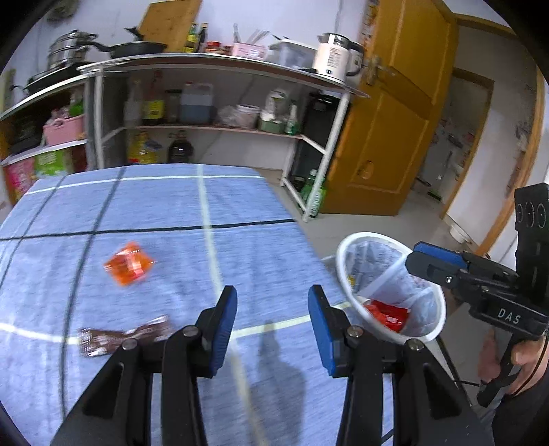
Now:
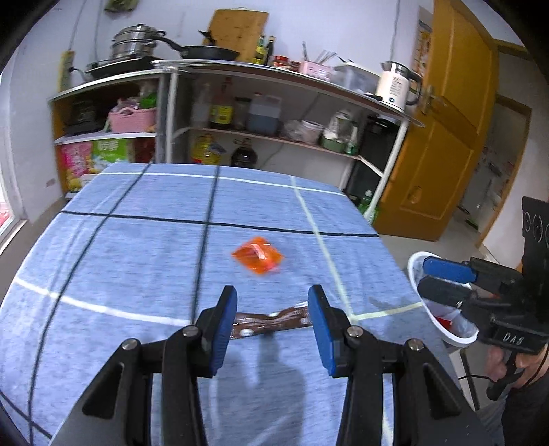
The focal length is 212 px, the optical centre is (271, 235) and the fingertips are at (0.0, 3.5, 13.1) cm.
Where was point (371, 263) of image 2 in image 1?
[274, 257]
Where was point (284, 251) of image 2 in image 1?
[158, 255]
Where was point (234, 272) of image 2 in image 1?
[104, 284]
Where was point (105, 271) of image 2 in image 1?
[15, 294]
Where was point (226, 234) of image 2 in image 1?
[106, 243]
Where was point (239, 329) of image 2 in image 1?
[94, 347]
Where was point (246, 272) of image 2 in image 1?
[114, 283]
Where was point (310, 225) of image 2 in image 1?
[201, 219]
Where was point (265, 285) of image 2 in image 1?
[128, 297]
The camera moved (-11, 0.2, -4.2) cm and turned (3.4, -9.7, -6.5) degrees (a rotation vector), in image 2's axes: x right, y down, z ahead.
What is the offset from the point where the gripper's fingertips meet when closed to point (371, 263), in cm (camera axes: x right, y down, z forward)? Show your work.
Match in image 1: (274, 257)
Lens distortion: too large to triangulate
Estimated depth ≈ 29.7 cm
Right of the camera ≈ 15.4 cm
Down from the camera ≈ 4.3 cm
Offset = (right, down, depth) - fingertips = (15.4, 4.3, 29.7) - (0.0, 3.5, 13.1) = (15.4, 0.8, 16.6) cm
Between the fingers? no
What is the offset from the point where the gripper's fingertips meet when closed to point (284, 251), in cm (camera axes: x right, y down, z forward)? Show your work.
Match in image 1: (158, 255)
Lens distortion: too large to triangulate
Estimated depth ≈ 27.9 cm
Right of the camera = (x - centre x) * depth / focal length = (284 - 271) * 27.9 / 212 = 1.7 cm
Down from the camera = (y - centre y) * depth / focal length = (251 - 235) * 27.9 / 212 = 2.1 cm
Offset = (right, down, depth) - fingertips = (1.7, 2.1, 27.9) - (0.0, 3.5, 13.1) = (1.7, -1.4, 14.8) cm
Between the fingers? no
